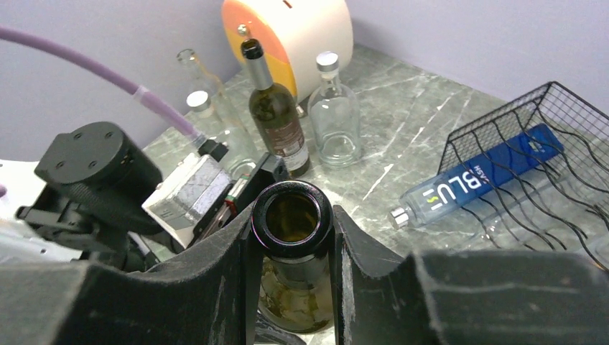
> On the horizontal interval spanning the centers of the blue bottle at (x=444, y=193) and the wine bottle at (x=273, y=111), which end, left or right, is the wine bottle at (x=273, y=111) at?
Left
> If this photo were rotated 180 degrees, which side of the blue bottle at (x=444, y=193) would the black cap at (x=252, y=52) be on: left or right?
Right
> Does a leftward nudge carry the rack at (x=542, y=212) away from the centre or toward the centre of the image?
Toward the centre
> Poking the rack at (x=542, y=212) so it moves toward the image's vertical centre line: left or right side?
Right
